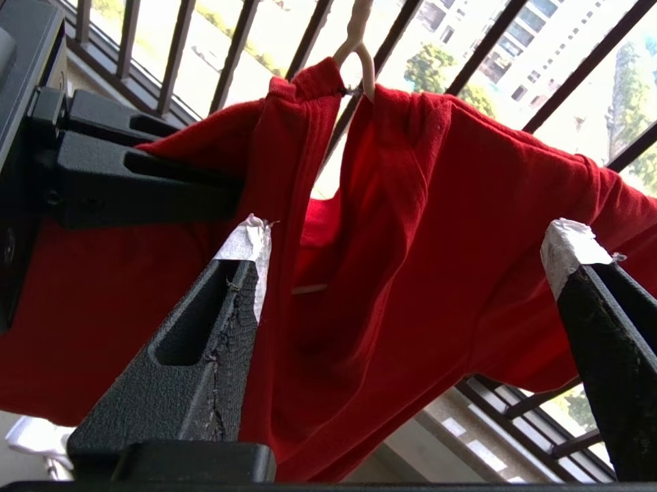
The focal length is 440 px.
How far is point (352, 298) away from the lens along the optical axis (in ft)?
0.569

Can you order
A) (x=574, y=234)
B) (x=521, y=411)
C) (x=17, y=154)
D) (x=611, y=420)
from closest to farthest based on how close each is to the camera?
1. (x=611, y=420)
2. (x=574, y=234)
3. (x=17, y=154)
4. (x=521, y=411)

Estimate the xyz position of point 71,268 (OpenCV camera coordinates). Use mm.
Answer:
(-96, 9, 176)

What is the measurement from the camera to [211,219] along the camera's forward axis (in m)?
0.170

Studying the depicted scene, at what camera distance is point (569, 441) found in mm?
878

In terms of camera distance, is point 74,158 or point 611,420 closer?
point 611,420

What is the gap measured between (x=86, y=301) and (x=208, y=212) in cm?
6.2

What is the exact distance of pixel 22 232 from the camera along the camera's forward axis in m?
0.151

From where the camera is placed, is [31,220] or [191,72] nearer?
[31,220]

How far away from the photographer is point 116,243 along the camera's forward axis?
175mm

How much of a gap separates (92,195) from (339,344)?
99mm

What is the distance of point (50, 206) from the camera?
0.150 meters

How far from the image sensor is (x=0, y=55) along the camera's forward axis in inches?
5.72

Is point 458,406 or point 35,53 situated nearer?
point 35,53

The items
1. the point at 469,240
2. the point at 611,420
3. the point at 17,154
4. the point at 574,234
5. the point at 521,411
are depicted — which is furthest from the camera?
the point at 521,411

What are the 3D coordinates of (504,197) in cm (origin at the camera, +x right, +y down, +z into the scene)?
(6.9, -1.9, 16.9)

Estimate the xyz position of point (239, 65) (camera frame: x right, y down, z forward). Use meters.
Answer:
(-0.170, -0.350, 0.885)

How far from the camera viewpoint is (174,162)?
0.535 ft

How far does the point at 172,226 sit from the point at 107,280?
3.4cm

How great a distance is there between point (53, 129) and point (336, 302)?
11.0 cm

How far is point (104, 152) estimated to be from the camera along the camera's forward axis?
153mm

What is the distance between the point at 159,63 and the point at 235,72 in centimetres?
26.9

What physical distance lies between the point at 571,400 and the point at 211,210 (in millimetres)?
974
